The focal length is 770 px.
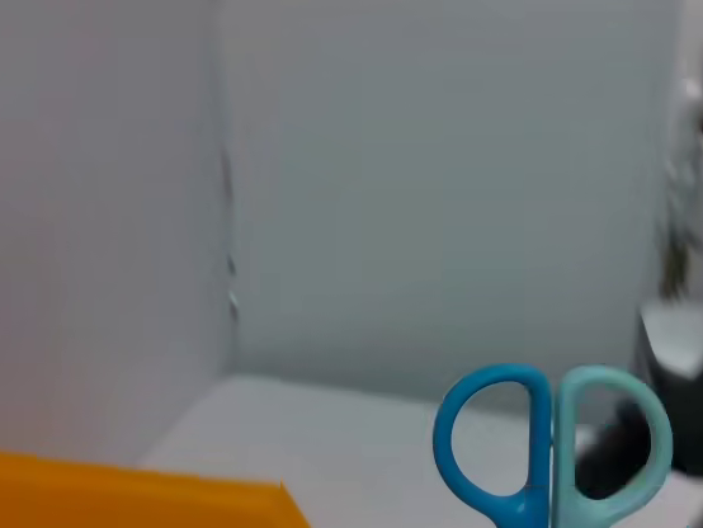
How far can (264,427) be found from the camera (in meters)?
0.626

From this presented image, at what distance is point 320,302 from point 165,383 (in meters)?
0.164

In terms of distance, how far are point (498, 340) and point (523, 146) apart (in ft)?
0.600

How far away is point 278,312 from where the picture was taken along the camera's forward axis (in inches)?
28.74

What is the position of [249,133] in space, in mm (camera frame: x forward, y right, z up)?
(672, -89, 113)

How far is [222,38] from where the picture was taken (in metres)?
0.645

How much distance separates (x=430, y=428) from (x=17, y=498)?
13.17 inches

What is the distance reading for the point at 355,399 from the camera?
2.193ft

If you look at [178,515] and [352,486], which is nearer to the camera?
[178,515]

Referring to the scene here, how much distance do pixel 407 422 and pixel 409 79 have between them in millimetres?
285

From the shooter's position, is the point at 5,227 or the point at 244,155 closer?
the point at 5,227

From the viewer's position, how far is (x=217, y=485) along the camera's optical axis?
0.370 metres

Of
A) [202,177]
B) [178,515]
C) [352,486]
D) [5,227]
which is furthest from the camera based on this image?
[202,177]

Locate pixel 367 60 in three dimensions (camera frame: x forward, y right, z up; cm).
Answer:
(64.4, 1.3, 16.9)

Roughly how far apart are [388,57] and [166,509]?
1.349 ft

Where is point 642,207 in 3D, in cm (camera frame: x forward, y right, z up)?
(66.7, 25.0, 4.9)

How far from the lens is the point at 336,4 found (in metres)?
0.630

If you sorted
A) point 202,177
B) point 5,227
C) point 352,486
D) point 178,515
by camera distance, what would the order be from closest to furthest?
point 178,515, point 5,227, point 352,486, point 202,177

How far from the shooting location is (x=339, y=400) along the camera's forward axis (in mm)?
668

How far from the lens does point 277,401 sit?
0.665 m

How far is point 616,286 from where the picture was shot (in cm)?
69.3

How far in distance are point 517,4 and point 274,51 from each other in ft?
0.656
